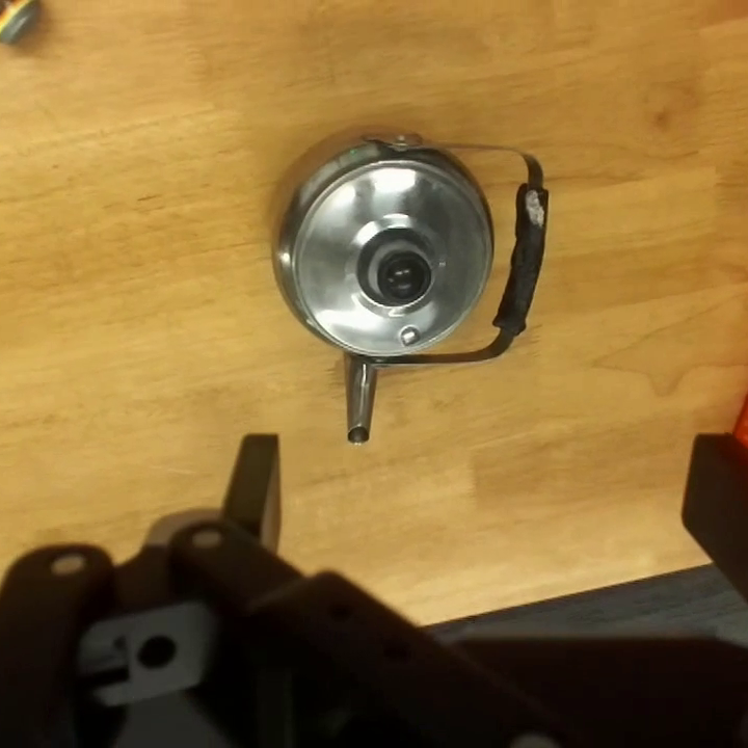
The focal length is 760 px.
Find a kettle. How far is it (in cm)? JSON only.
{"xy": [384, 221], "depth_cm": 34.8}
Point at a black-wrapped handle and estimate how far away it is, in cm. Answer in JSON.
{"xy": [532, 195], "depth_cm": 37.2}
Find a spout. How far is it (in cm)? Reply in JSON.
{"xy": [362, 372], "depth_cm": 41.9}
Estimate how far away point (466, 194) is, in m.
0.353
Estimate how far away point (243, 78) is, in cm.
39.0
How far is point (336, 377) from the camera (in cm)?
46.7
